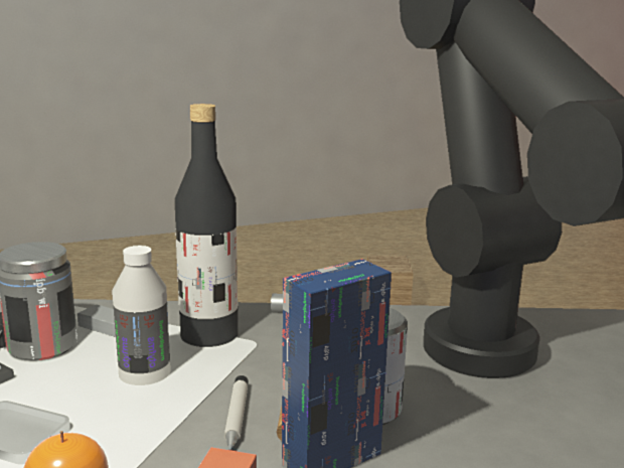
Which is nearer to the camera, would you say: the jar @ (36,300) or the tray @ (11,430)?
The tray is nearer.
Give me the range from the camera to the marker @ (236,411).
Looks like 0.717 m.
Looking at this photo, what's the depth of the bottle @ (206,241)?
About 0.836 m.
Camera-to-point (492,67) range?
It's roughly 0.724 m from the lens.
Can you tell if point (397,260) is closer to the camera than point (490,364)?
no
